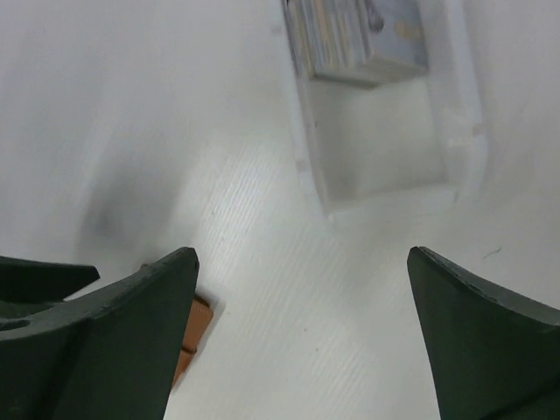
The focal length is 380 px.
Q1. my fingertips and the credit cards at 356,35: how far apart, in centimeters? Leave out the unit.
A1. 16.2

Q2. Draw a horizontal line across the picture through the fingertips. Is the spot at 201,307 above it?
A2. no

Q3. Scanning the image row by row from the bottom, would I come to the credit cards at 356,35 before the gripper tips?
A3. no

